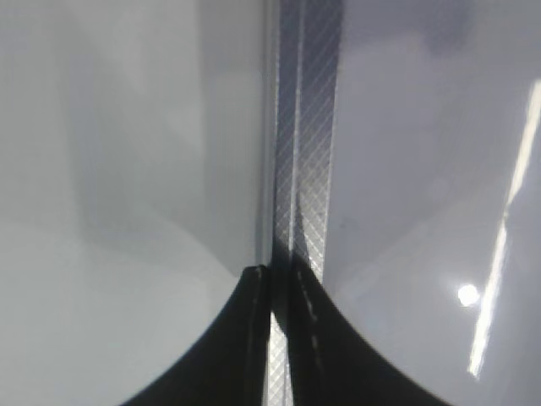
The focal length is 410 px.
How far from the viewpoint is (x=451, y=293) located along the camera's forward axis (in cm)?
17.5

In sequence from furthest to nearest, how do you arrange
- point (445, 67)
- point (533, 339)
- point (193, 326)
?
point (533, 339) > point (193, 326) > point (445, 67)

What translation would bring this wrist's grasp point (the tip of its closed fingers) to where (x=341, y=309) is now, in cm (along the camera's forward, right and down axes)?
(4.7, 2.5, 1.3)

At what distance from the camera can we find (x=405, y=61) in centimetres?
13.6

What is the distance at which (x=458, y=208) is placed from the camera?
0.160 meters

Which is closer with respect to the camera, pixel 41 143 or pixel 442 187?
pixel 41 143

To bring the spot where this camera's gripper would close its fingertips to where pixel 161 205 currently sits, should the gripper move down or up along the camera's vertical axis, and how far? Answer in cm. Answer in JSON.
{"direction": "up", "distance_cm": 3.0}

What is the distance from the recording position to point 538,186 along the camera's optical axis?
6.40 inches

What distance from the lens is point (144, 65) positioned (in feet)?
0.406

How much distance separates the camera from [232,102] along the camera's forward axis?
13.3 centimetres

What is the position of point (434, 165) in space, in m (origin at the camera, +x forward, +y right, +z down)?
(0.152, 0.059, -0.009)

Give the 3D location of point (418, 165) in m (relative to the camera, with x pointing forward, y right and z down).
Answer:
(0.151, 0.054, -0.009)

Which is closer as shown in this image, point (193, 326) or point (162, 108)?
point (162, 108)

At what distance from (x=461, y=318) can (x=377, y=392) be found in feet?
0.451

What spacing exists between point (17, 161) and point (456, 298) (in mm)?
171

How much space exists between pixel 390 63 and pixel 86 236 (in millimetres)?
115

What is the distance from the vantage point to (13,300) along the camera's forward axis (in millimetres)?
142

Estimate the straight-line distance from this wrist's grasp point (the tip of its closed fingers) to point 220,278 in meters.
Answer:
0.042

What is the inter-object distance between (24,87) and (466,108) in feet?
0.460

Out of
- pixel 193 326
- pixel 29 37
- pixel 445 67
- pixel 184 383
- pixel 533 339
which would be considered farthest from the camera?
pixel 533 339

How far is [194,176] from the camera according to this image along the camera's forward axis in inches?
5.48

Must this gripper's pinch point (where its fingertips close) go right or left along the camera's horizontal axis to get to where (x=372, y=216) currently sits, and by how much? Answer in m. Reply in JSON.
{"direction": "right", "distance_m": 0.035}

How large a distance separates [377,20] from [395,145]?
42mm

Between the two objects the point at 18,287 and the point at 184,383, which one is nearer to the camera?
the point at 184,383

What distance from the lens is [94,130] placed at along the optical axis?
0.127 m

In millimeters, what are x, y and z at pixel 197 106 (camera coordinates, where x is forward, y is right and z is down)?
(131, -23, -26)
